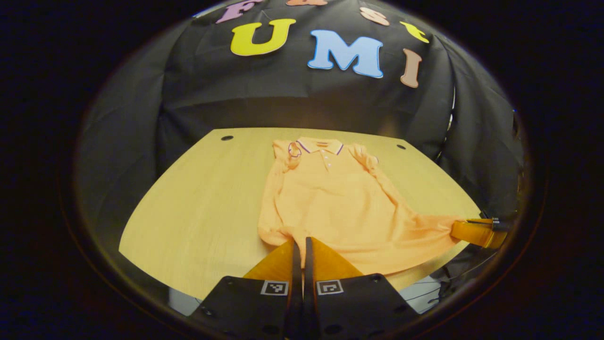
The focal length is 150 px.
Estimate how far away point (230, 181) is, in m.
0.378
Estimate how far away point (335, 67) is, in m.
0.550
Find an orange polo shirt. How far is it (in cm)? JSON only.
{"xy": [332, 199], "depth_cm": 34.1}
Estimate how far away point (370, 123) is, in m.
0.750
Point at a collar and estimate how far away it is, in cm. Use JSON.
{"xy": [313, 144], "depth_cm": 58.6}
